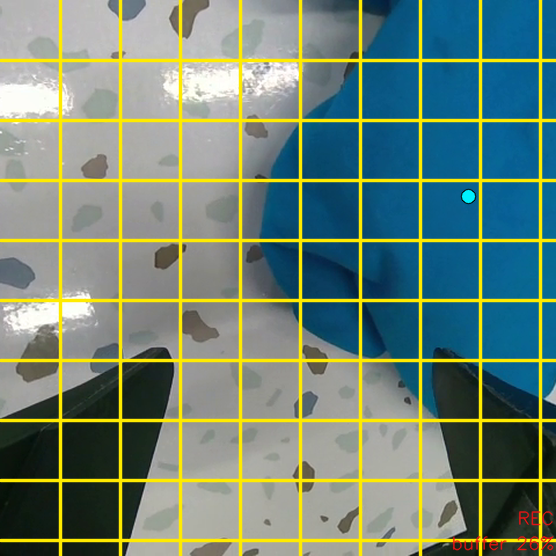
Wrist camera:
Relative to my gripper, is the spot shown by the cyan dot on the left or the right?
right
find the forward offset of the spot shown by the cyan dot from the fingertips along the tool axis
about 6.3 cm
